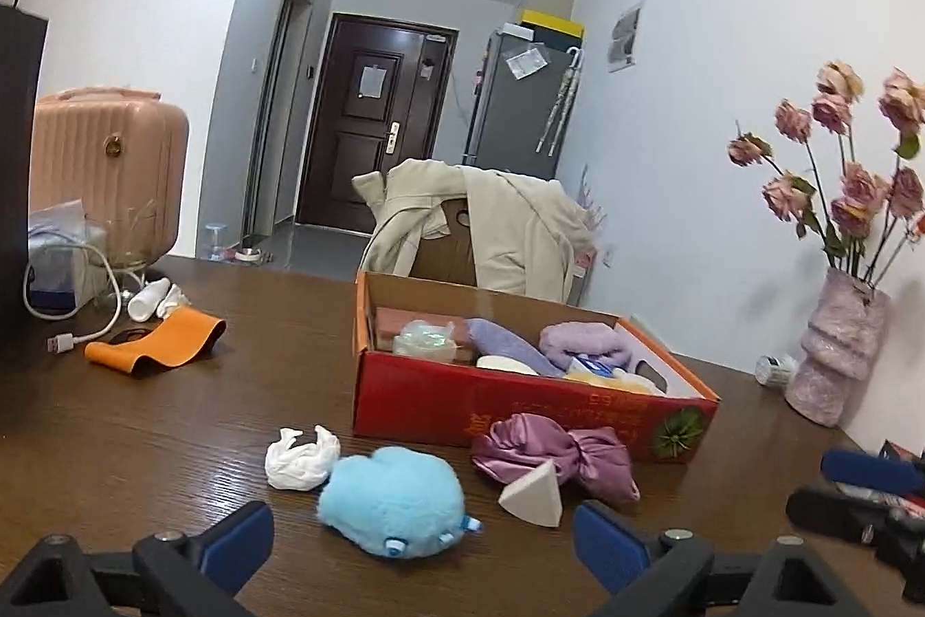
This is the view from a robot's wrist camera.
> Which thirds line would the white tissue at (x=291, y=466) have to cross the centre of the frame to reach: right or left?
right
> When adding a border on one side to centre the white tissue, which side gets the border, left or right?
left
